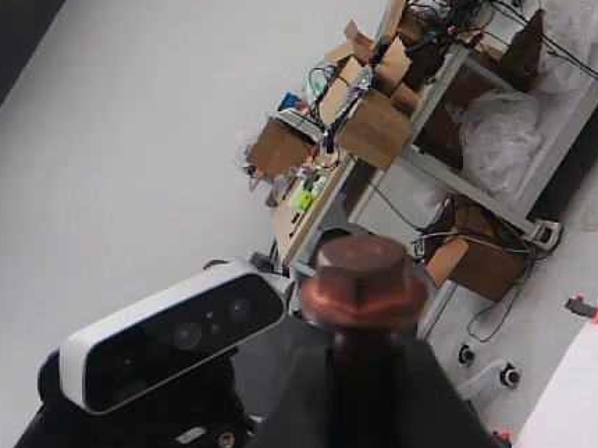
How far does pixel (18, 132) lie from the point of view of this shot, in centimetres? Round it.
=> Approx. 369cm.
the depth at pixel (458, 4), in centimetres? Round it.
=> Approx. 228cm.
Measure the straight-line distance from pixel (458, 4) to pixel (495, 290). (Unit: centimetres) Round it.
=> Approx. 104cm.
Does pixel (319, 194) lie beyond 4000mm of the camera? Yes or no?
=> No.
